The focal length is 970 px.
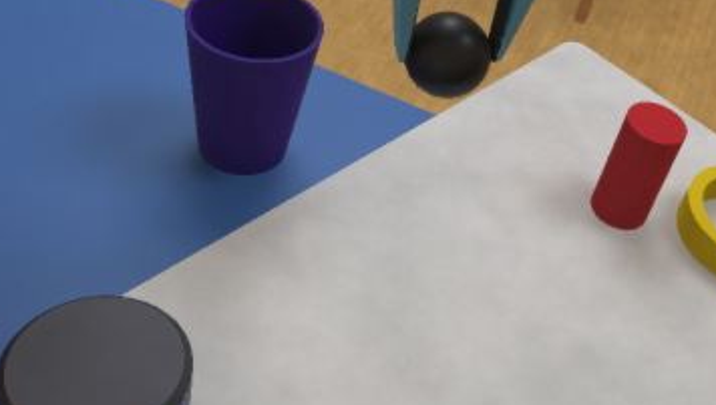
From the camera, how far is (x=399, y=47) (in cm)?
42.4

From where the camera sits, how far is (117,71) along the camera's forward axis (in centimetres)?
69.1

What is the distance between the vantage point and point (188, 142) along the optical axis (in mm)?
654

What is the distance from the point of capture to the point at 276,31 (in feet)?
2.064
